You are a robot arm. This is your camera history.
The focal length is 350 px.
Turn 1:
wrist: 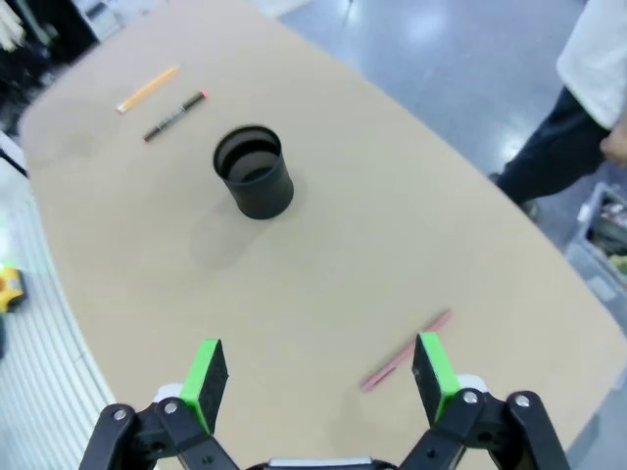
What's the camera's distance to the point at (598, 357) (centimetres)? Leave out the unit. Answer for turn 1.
35.5
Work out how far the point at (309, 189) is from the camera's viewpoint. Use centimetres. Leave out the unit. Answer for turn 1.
48.0
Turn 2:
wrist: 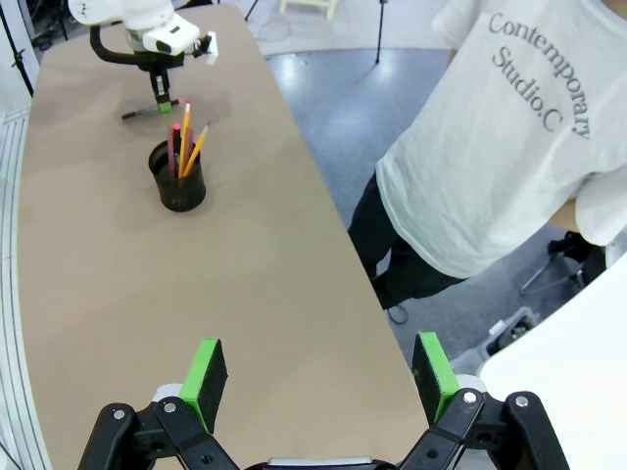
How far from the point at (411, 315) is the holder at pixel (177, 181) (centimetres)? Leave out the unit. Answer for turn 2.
131.6
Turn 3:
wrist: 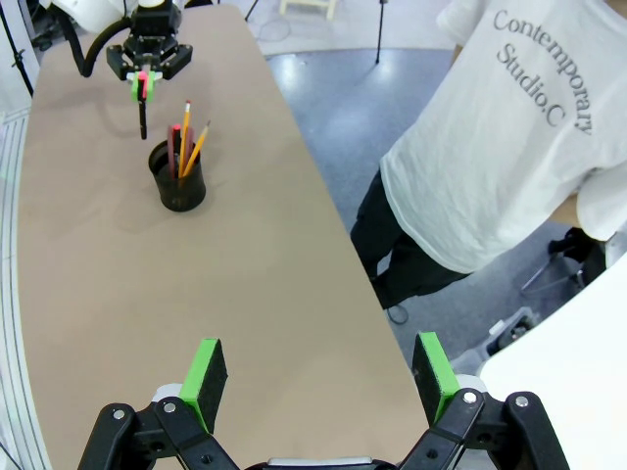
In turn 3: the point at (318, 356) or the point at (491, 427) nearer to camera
point at (491, 427)
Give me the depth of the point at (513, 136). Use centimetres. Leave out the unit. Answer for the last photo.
44.6
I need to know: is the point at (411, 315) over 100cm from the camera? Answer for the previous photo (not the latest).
yes
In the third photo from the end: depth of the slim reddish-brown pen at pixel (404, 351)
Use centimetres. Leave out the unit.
39.5
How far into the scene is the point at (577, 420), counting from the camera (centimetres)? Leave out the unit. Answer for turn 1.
33.1
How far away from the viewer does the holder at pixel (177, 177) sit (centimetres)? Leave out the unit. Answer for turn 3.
51.1
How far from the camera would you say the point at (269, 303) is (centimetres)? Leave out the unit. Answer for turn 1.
43.2
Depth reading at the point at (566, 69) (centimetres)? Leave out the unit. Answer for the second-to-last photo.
32.9
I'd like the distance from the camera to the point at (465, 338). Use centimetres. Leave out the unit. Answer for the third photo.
155.6
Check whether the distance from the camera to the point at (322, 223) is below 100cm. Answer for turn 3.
yes
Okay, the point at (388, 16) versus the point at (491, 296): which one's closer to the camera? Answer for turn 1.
point at (491, 296)
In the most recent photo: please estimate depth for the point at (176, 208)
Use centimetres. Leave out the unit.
56.5
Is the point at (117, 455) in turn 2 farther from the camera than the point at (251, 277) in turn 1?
no
